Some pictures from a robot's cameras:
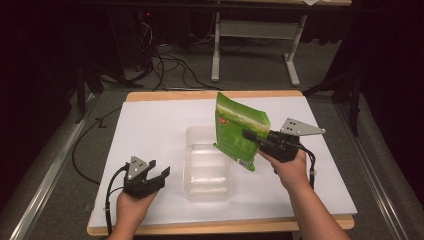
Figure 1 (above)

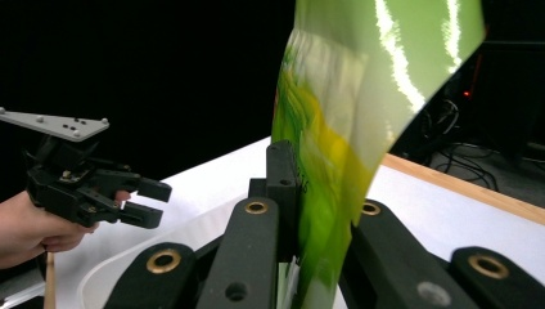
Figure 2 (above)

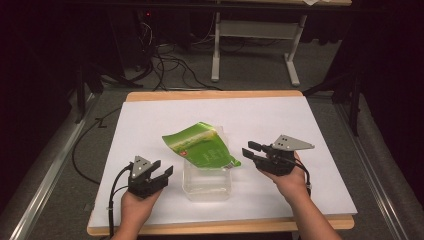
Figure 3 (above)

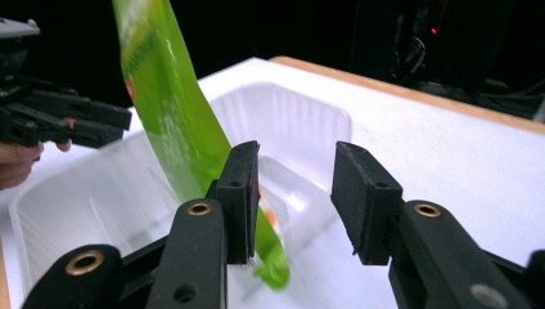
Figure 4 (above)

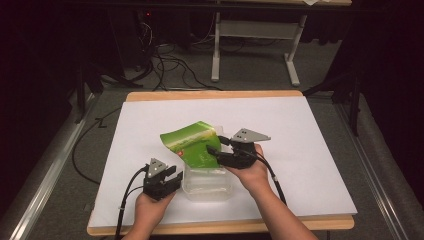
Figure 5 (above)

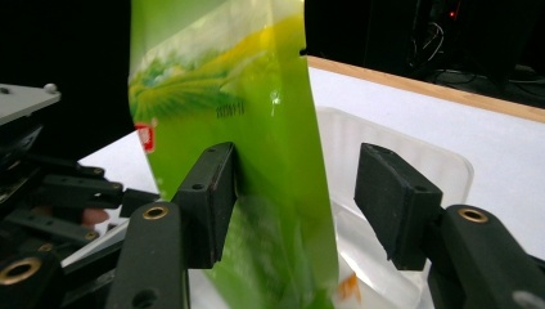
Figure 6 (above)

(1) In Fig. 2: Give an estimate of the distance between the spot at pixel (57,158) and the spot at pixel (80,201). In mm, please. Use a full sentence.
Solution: distance from the spot at pixel (57,158) to the spot at pixel (80,201) is roughly 48 millimeters
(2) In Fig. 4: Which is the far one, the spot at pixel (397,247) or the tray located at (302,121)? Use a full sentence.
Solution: Comparing the tray located at (302,121) and the spot at pixel (397,247), the more distant object is the tray located at (302,121).
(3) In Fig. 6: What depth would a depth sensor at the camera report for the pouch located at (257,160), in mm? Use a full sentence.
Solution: The image puts the pouch located at (257,160) at a depth of 93 millimeters.
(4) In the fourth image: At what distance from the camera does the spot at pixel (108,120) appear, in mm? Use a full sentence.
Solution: The distance from the camera to the spot at pixel (108,120) is 302 millimeters.
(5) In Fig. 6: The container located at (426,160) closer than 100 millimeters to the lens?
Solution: no
